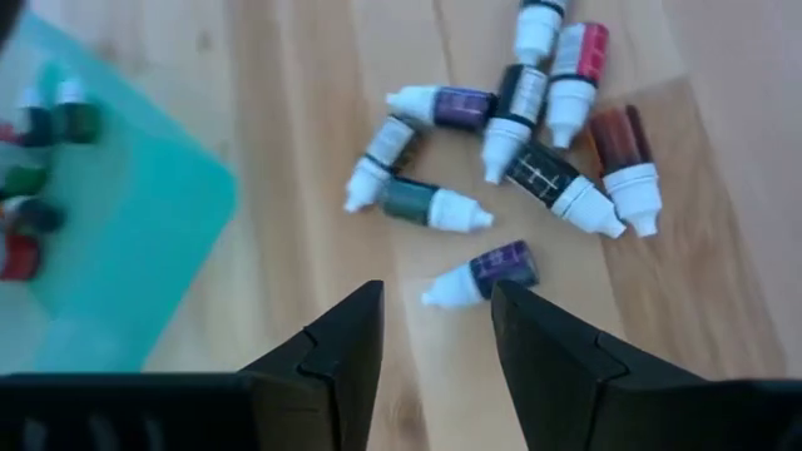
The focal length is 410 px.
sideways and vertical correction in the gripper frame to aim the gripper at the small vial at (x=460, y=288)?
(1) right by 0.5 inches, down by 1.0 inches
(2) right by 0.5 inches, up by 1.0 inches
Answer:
1
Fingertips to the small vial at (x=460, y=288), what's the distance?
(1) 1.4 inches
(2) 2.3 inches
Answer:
2
